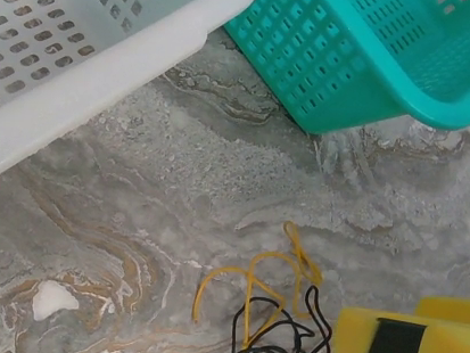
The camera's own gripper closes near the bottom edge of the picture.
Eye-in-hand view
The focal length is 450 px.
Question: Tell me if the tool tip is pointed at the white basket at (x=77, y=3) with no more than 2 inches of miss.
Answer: nope

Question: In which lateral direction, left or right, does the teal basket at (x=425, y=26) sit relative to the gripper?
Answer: right

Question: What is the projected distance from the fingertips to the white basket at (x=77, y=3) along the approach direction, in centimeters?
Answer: 21.4 centimeters

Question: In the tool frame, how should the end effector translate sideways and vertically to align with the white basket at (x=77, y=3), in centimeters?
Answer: left: 7.0 centimeters / up: 5.3 centimeters

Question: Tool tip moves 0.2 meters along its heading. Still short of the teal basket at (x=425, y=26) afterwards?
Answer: yep

